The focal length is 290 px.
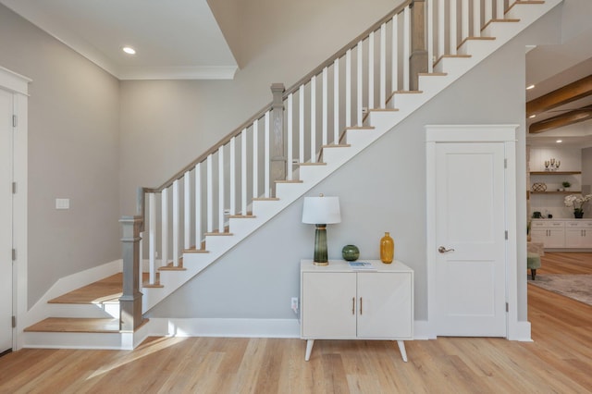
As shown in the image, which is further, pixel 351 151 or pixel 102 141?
pixel 102 141

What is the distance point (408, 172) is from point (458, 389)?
6.23 ft

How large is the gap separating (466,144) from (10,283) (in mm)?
4625

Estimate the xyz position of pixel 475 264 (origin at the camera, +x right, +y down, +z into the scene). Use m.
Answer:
(1.85, 0.70, 3.01)

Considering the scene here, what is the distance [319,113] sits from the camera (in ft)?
13.6

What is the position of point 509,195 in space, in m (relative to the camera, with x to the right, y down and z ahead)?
(2.17, -0.01, 2.98)

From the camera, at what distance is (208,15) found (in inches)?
115

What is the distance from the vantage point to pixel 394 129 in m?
3.03

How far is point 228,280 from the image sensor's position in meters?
3.06

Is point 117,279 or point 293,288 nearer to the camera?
point 293,288

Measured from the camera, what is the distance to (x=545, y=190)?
7852 mm

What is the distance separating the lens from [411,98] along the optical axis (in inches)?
119

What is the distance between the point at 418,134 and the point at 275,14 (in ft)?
9.26

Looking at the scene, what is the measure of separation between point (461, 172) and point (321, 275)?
180 centimetres

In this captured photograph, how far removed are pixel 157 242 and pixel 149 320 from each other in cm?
139

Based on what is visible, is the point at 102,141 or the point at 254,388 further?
the point at 102,141

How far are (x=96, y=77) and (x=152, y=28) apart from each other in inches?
50.7

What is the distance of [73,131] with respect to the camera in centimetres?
346

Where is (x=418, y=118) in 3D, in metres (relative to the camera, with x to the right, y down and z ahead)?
(1.27, -0.81, 3.03)

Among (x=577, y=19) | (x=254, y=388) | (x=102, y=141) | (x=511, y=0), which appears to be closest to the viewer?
(x=254, y=388)

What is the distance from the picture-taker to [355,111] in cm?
415

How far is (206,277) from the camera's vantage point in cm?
306

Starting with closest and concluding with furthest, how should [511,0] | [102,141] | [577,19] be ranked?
[577,19] → [511,0] → [102,141]
